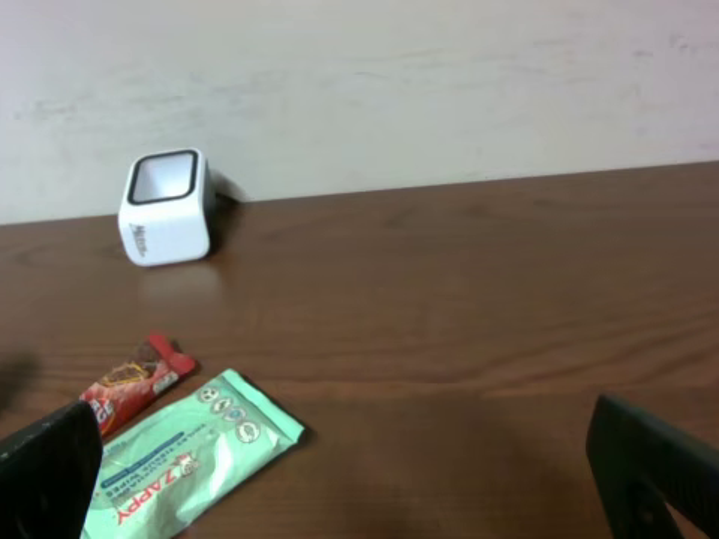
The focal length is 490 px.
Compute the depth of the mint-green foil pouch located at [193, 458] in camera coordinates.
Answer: 26.4 centimetres
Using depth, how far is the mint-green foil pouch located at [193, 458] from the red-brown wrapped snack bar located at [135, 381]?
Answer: 9.2 centimetres
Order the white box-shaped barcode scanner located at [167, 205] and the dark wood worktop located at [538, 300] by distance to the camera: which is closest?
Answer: The dark wood worktop
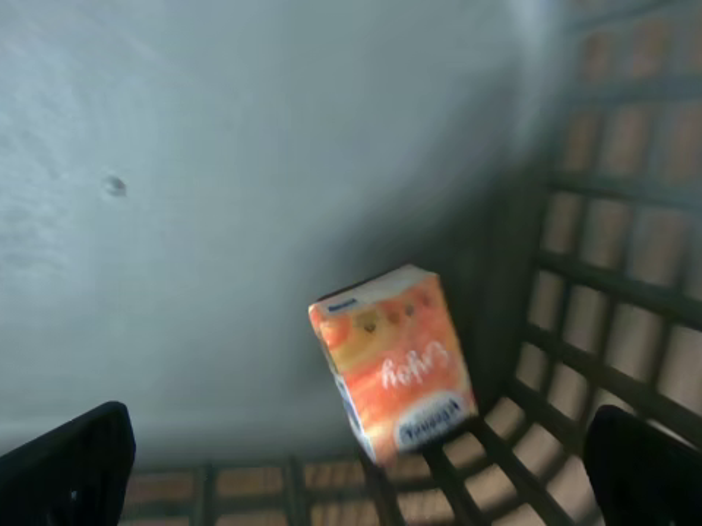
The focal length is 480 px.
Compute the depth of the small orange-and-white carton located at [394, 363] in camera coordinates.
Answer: 18.5 centimetres
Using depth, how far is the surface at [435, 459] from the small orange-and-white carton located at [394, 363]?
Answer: 5.9 centimetres
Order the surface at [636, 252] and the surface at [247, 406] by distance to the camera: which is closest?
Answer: The surface at [636, 252]
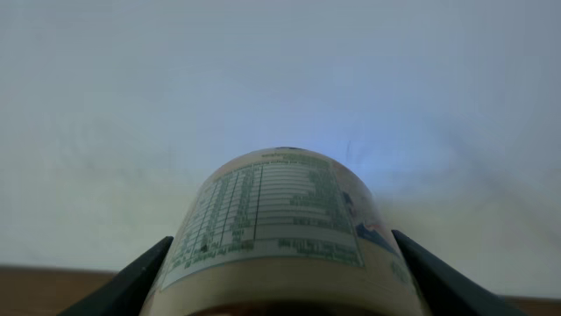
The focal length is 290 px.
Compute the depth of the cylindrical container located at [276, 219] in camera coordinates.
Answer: 6.9 centimetres
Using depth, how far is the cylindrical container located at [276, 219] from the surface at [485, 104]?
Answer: 14.5 centimetres
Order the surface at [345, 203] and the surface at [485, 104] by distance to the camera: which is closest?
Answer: The surface at [345, 203]
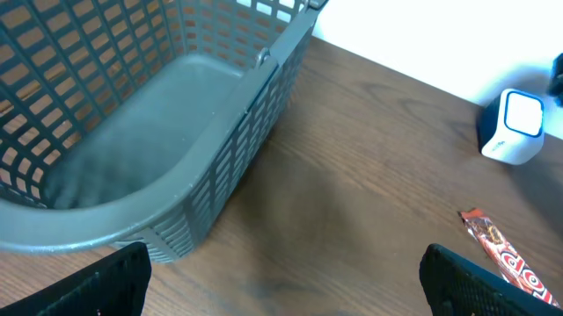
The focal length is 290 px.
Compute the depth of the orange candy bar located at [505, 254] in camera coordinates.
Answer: 43.8 centimetres
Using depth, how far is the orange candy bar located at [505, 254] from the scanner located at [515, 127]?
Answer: 23.5 centimetres
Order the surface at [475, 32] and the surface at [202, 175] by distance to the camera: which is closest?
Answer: The surface at [202, 175]
